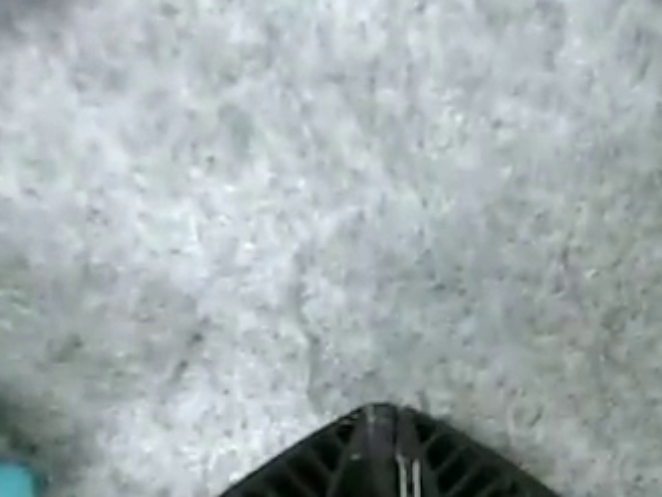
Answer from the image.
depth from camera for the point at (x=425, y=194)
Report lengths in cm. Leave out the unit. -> 13.0
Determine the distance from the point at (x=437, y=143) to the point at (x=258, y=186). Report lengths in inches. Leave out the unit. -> 1.0
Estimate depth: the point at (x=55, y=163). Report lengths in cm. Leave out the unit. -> 13.4
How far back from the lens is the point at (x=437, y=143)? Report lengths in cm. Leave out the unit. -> 12.9
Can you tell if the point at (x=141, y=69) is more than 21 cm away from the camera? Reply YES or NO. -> NO.
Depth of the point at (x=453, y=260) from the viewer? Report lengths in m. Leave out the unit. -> 0.132
